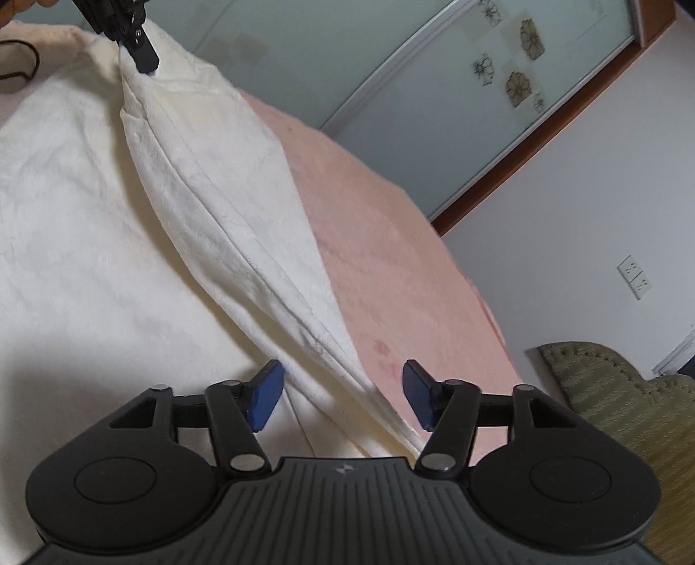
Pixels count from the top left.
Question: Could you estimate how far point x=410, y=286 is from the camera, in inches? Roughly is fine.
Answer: 17

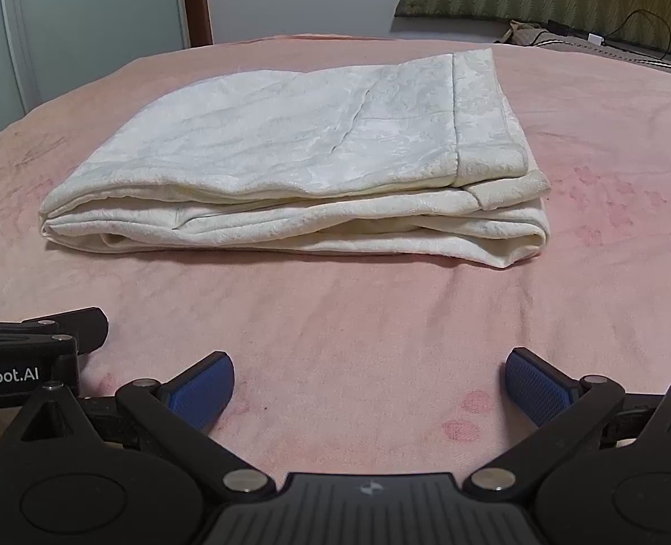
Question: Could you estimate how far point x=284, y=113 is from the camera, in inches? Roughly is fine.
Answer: 11

